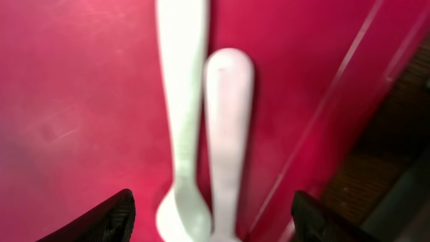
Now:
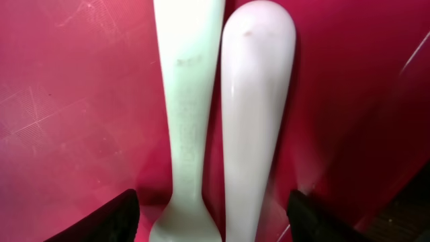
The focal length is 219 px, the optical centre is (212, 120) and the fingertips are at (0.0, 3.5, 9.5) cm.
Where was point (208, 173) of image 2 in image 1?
[200, 164]
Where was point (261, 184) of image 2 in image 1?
[237, 173]
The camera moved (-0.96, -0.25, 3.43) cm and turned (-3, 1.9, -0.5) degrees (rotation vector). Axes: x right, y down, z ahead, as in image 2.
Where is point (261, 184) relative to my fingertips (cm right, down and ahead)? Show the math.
Match in image 1: (237, 173)
Lens distortion: small
Without the rotation = (237, 173) rotated by (3, -1.9, 0.5) degrees = (229, 161)
Disparity in x = 229 - 261 = -32 px
Pixels from centre = 229 - 212 = 17 px
Depth = (focal length * move right - pixels from centre * move ahead) / disparity = (219 * (-0.96) - 17 * 3.43) / (-32) = (-210.24 - 58.31) / (-32) = -268.55 / (-32) = 8.4 cm
Right of the camera = (x - centre x) * depth / focal length = (261 - 212) * 8.4 / 219 = 1.9 cm
Down from the camera = (y - centre y) * depth / focal length = (184 - 120) * 8.4 / 219 = 2.5 cm
From the fingertips = (right, down, depth) - fingertips = (1.9, 2.5, 8.4) - (0.0, 3.5, 9.5) = (1.9, -1.0, -1.1) cm
Between the fingers? maybe
